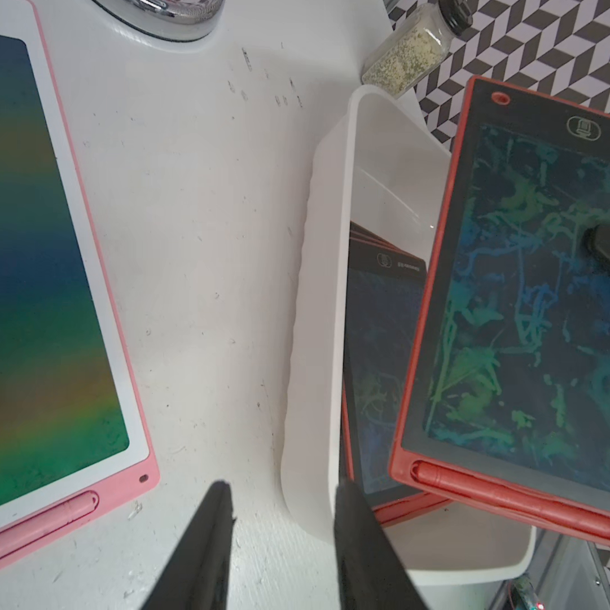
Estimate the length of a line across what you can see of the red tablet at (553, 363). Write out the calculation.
Real span ≈ 21.1 cm
Edge pixels: (521, 520), (604, 114)
Span in the image = √((604 - 521)² + (520 - 114)²) = 414 px
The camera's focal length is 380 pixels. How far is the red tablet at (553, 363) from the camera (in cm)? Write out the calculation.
Depth = focal length × real span / span in the image = 380 × 21.1 / 414 = 19.4 cm
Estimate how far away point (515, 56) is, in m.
0.515
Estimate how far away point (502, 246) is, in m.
0.199
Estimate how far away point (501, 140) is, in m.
0.213
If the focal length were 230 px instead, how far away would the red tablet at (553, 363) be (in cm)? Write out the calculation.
Depth = focal length × real span / span in the image = 230 × 21.1 / 414 = 11.7 cm
